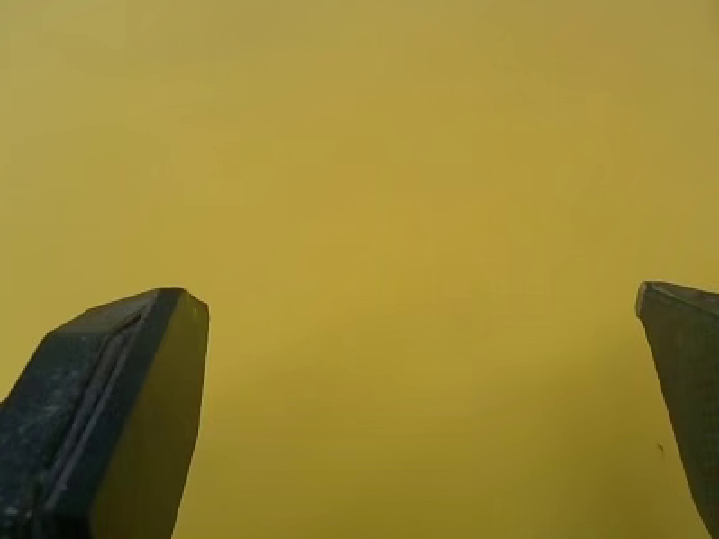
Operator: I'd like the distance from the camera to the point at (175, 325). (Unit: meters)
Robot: That's 0.081m.
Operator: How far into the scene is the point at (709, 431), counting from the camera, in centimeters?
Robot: Depth: 8.2cm.
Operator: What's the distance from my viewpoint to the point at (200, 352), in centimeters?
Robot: 9.3cm.
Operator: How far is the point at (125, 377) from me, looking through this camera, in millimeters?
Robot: Somewhere near 69mm.
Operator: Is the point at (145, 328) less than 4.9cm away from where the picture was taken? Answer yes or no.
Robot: No
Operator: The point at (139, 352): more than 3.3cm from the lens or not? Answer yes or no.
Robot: Yes
